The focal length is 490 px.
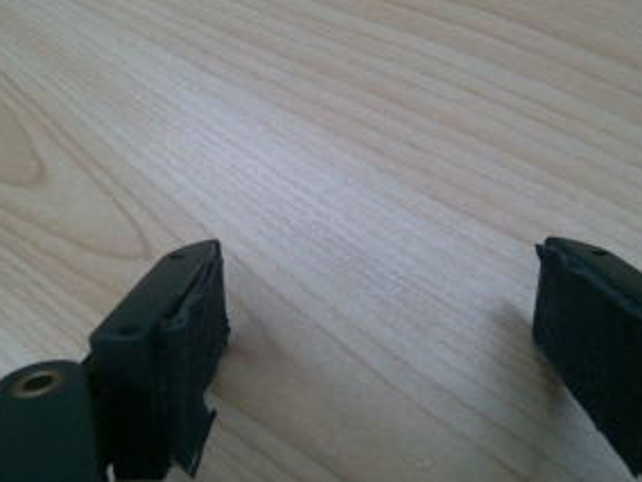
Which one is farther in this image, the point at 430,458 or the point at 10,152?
the point at 10,152

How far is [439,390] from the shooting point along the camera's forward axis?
10.1 cm

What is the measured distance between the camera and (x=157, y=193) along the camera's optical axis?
127 mm

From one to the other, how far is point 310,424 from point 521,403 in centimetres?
4.3

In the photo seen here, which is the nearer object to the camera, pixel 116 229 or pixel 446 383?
pixel 446 383

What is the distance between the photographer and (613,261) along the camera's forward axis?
3.07 inches

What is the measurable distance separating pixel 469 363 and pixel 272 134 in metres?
0.078

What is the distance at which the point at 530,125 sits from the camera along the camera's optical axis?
0.135 m

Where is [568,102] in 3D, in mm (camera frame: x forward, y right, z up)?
(139, 72, 40)

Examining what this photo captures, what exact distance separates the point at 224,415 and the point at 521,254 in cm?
7.6

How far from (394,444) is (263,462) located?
0.084 ft

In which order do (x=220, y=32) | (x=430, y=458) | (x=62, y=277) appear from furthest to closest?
(x=220, y=32), (x=62, y=277), (x=430, y=458)

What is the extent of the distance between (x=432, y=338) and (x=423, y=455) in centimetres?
2.4

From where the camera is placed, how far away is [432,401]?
0.100 metres

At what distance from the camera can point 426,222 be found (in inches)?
4.75

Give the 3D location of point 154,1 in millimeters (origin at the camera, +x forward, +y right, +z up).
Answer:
(167, -56, 81)

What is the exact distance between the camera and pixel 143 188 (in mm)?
128

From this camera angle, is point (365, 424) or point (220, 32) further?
point (220, 32)

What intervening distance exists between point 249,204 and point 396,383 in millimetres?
56

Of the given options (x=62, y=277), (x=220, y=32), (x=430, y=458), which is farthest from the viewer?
(x=220, y=32)

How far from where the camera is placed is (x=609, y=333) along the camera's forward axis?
0.227 ft

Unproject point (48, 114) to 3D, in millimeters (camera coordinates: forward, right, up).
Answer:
(142, -77, 36)

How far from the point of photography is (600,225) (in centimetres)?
11.9
